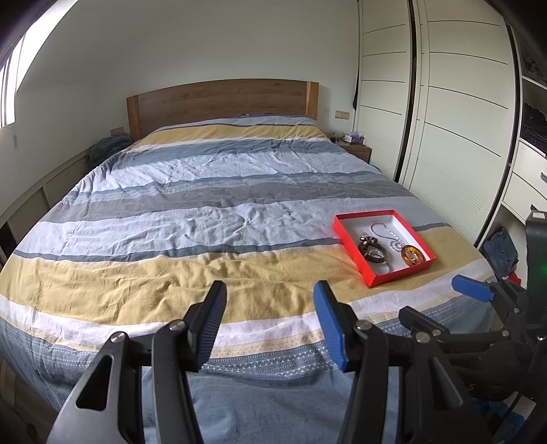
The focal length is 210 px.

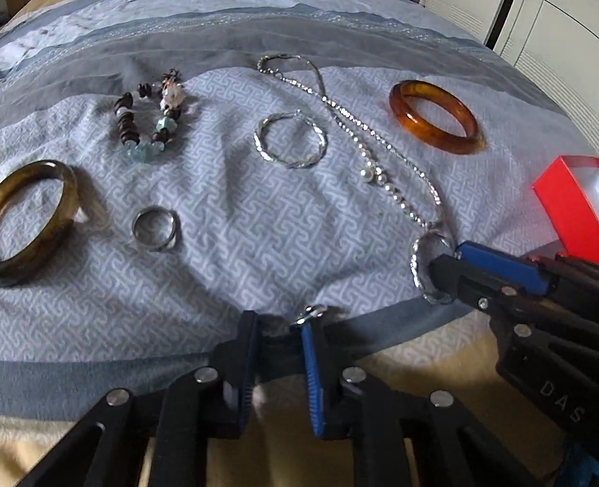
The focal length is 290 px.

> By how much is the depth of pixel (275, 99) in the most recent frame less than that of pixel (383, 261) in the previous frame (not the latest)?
25.6 centimeters.
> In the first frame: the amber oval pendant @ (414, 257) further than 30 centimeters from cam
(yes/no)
Yes.
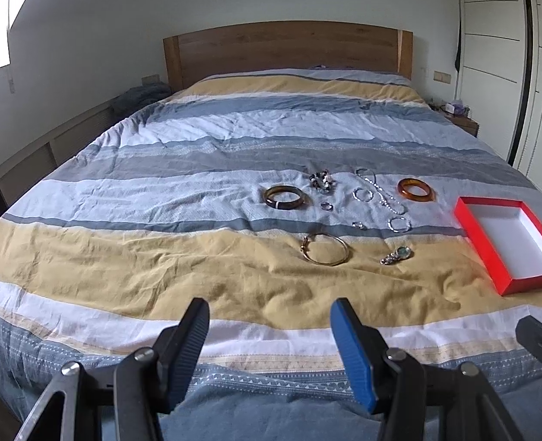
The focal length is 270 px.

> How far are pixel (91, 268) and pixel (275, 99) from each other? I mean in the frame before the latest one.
14.0 centimeters.
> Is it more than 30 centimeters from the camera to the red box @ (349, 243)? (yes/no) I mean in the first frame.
Yes.
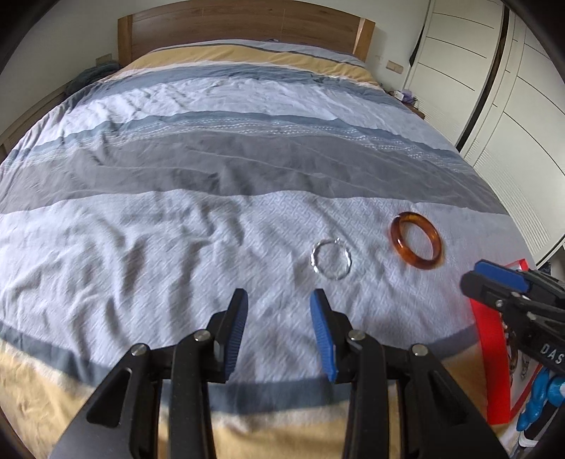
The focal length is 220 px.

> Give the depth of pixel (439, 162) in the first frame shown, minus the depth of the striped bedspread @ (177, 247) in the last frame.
87.7 centimeters.
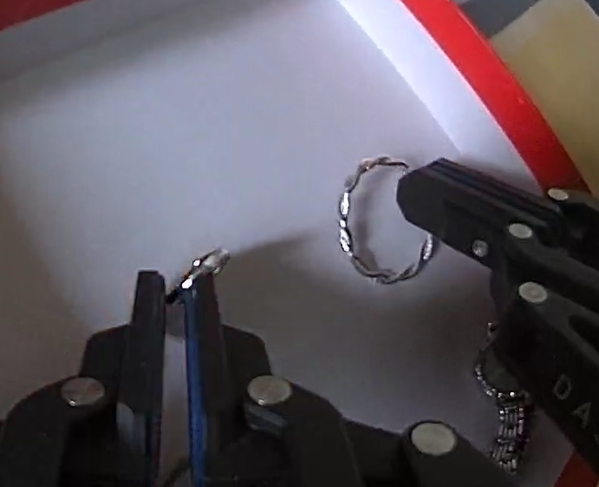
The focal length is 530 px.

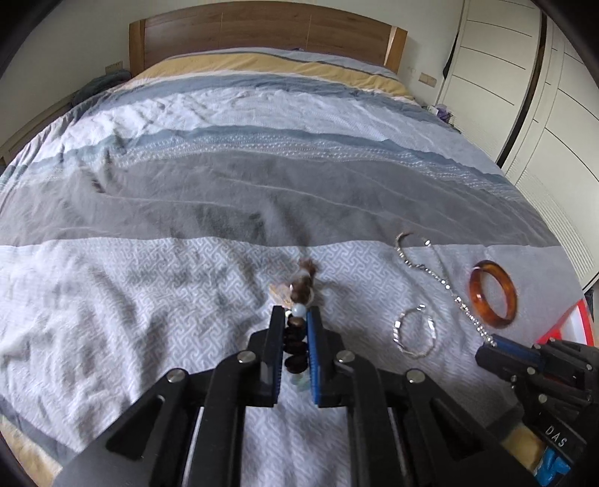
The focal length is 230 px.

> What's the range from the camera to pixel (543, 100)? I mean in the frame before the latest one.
24.4 centimeters.
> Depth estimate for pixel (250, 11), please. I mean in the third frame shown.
146.7 centimeters.
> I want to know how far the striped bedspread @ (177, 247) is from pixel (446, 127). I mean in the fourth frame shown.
173.8 centimeters.
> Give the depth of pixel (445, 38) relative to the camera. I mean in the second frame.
39.4 centimeters.
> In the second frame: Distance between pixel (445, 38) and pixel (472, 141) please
41.3 centimeters.
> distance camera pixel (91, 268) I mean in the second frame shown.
9.3 centimeters.
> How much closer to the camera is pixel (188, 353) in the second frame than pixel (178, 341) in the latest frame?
2.8 centimeters.
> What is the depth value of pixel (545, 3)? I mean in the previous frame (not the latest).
30.3 centimeters.
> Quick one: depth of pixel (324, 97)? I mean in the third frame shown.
125.4 centimeters.
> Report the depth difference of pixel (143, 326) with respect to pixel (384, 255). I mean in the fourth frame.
-7.5 centimeters.
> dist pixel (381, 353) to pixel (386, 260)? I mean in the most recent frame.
7.6 centimeters.
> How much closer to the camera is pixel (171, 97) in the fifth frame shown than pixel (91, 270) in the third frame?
19.7 centimeters.
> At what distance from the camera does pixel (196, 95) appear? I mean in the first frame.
152.6 centimeters.
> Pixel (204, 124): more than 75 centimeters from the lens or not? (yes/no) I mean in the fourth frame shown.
No.
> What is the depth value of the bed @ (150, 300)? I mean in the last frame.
12.7 centimeters.
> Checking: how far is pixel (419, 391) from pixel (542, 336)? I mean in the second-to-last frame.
6.0 centimeters.
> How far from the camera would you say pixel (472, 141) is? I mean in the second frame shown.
17.1 centimeters.
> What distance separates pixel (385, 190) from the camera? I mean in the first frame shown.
73.1 centimeters.
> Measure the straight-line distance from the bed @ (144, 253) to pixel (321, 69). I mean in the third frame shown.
161.5 centimeters.
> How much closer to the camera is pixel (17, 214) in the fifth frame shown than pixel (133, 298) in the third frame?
19.1 centimeters.
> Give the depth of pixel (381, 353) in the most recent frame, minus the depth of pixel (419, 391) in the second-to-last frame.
-2.7 centimeters.
